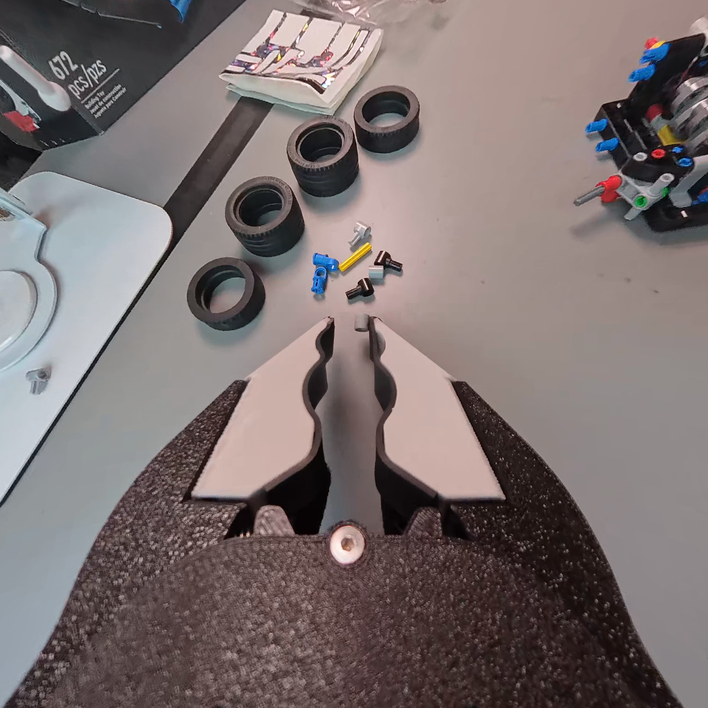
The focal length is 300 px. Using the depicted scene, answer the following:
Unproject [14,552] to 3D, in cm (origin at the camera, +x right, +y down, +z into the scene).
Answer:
(-18.2, 10.7, 16.0)

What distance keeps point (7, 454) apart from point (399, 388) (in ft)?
0.768

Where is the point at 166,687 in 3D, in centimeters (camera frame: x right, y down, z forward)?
(-2.4, 4.2, 3.8)

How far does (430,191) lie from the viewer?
186 millimetres

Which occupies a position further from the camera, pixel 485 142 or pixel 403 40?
pixel 403 40

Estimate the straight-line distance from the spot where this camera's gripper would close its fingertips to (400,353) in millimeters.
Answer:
48

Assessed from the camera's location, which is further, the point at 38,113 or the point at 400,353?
the point at 38,113

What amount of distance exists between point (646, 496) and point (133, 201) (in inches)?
13.58

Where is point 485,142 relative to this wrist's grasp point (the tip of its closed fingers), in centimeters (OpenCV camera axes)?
(8.4, -12.1, 3.7)

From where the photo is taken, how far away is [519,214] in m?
0.172

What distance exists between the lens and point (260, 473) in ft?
0.222

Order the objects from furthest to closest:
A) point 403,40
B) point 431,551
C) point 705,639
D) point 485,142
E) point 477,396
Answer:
point 403,40
point 485,142
point 705,639
point 477,396
point 431,551

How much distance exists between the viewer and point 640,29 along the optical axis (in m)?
0.196

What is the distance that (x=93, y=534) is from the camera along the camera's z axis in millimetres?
156

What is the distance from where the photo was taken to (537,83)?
0.197 m

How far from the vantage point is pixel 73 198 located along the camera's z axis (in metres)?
0.227

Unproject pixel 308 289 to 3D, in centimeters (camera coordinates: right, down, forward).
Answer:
(-2.8, -3.9, 17.9)

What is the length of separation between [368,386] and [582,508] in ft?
0.354

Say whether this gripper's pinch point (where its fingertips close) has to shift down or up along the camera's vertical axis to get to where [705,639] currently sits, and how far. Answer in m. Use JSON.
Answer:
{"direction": "down", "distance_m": 0.121}

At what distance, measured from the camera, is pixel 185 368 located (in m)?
0.176

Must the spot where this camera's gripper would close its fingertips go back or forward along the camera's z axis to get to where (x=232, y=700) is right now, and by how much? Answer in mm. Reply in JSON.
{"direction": "back", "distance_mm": 116}

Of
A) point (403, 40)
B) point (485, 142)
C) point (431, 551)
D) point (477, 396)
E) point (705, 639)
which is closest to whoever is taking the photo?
point (431, 551)

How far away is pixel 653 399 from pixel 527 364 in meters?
0.054

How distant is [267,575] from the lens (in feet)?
0.157

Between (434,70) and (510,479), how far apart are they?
27.6cm

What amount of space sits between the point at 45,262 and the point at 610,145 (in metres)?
0.371

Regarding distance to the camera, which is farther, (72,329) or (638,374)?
(72,329)
